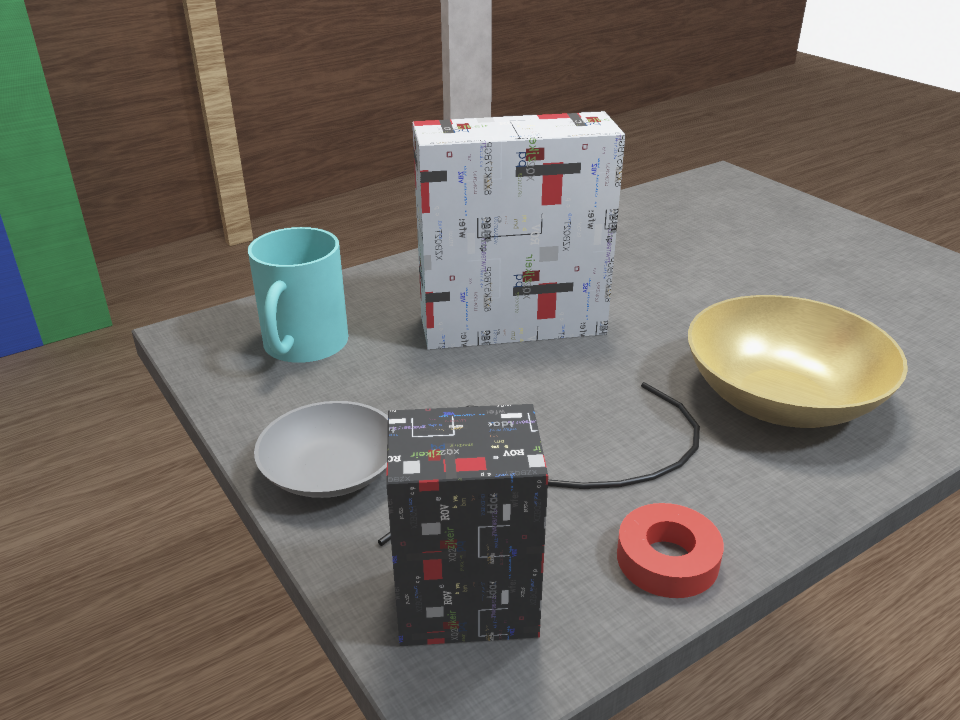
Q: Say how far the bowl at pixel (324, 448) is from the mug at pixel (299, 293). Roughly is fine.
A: Approximately 6 in.
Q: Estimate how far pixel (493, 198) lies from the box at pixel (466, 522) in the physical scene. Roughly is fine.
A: Approximately 13 in.
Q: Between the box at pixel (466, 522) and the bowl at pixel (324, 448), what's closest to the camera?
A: The box.
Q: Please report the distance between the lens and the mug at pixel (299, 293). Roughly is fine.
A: Approximately 29 in.
